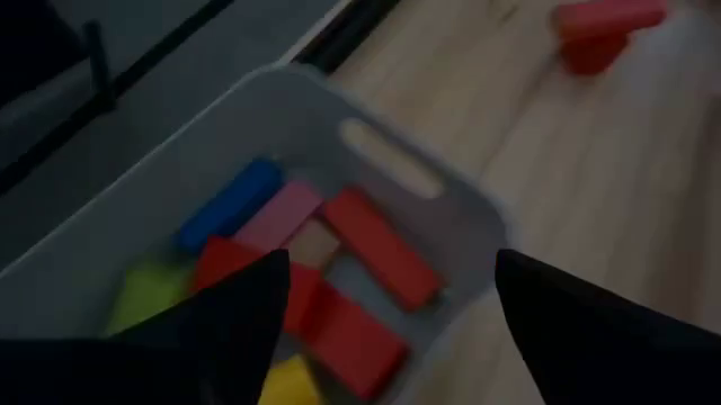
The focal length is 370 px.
| gap fingertips the light bin located at <473, 225> (millimetres) | 61 |
